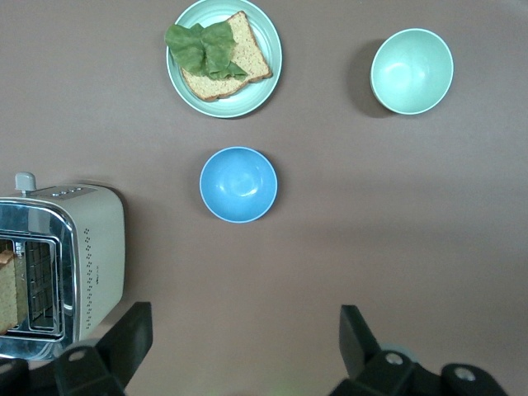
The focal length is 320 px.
What would you say the width of the blue bowl at 237,177 is? Roughly is fine.
Answer: 0.14 m
Camera-to-blue bowl at 237,177 range? Roughly is fine.
Answer: 0.60 m
